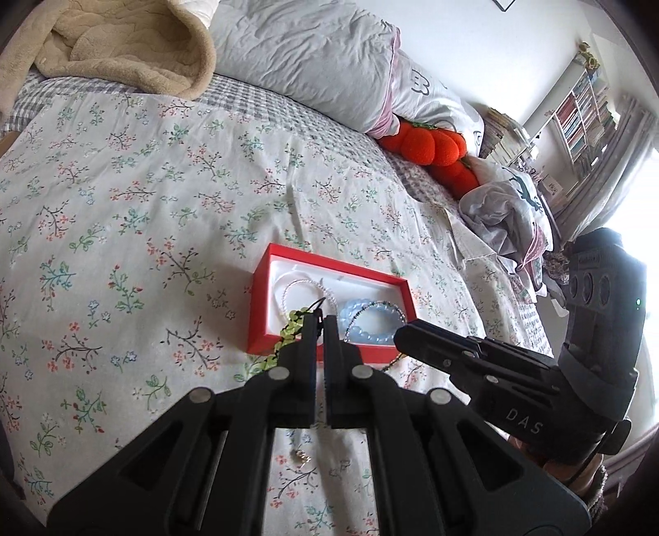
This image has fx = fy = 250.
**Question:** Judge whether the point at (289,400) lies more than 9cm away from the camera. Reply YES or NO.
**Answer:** NO.

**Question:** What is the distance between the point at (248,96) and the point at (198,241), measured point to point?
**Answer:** Approximately 42.0cm.

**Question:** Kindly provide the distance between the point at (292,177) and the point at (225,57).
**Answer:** Approximately 41.2cm.

